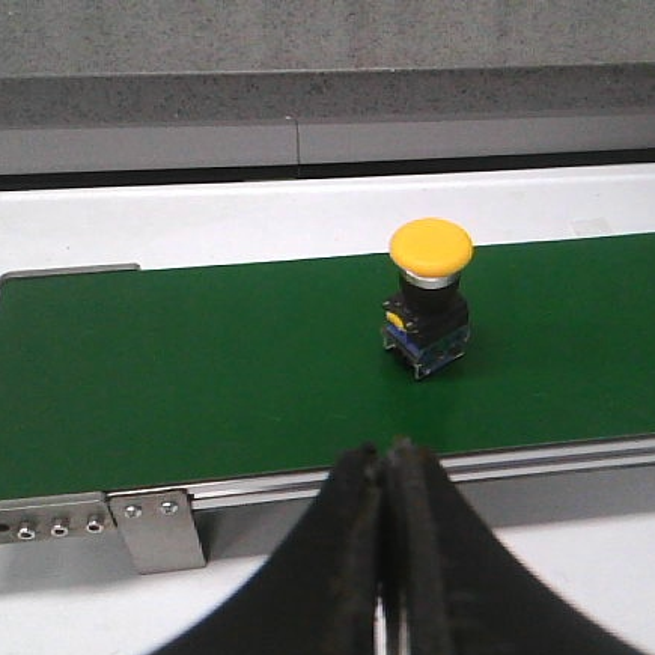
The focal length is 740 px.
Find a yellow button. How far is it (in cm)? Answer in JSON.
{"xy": [431, 247], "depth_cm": 33.4}
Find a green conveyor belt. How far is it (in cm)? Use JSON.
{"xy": [130, 380], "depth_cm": 36.8}
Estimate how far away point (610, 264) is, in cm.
43.8
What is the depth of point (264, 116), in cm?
56.6
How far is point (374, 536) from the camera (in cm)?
9.3
